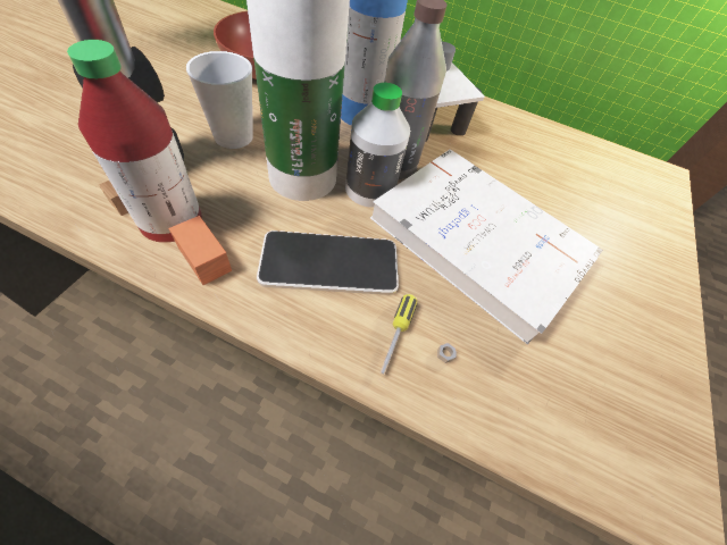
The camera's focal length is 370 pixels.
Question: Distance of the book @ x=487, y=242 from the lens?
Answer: 422 mm

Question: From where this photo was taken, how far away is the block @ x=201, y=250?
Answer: 365 mm

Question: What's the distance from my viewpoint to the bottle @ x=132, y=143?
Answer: 302 mm

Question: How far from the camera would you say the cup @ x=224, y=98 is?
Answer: 432 mm

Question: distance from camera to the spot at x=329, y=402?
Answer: 1063 mm

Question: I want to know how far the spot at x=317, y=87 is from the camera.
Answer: 346 mm

